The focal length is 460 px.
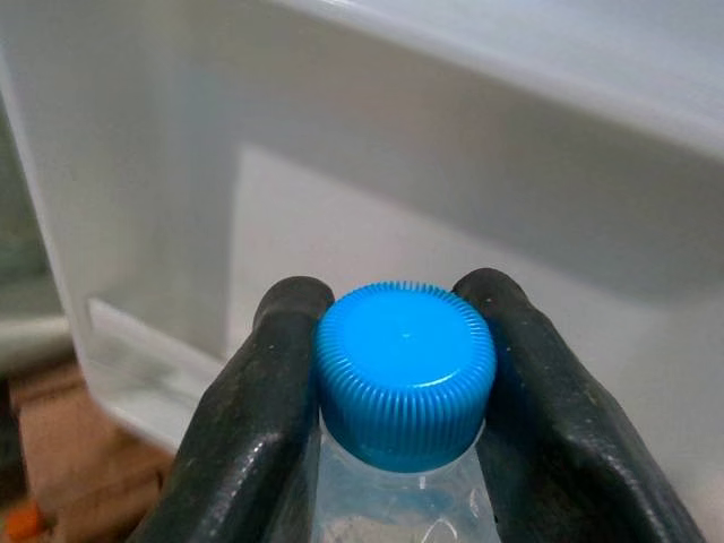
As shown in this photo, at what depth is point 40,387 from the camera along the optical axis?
1.399 ft

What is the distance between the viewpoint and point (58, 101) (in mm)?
202

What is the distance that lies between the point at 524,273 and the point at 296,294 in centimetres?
15.9

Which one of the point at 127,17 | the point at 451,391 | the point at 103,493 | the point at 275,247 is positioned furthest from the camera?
the point at 103,493

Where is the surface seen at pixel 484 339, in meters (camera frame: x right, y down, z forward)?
(0.019, 0.011, 0.072)

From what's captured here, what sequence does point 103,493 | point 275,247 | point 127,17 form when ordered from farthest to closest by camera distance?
point 103,493 > point 275,247 > point 127,17

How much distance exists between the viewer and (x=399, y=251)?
23.8 centimetres

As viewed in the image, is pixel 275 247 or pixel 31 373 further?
pixel 31 373

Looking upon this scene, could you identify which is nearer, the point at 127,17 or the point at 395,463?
the point at 395,463

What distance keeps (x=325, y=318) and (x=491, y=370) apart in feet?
0.091

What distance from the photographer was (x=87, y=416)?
418mm

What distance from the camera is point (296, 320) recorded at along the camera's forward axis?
7.4cm

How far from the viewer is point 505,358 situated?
0.069 metres

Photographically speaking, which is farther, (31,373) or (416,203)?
(31,373)

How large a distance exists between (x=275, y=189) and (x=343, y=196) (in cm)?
4.4

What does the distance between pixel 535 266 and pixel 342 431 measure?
0.540ft

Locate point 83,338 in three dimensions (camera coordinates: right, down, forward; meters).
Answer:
(-0.177, 0.045, 0.286)

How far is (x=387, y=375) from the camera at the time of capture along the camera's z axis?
0.066 meters

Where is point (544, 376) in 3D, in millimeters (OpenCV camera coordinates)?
(25, 15, 63)

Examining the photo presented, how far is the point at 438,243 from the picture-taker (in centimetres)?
22.5

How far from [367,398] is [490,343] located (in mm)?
22

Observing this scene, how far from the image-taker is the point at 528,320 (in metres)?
0.073

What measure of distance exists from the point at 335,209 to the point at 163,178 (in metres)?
0.108
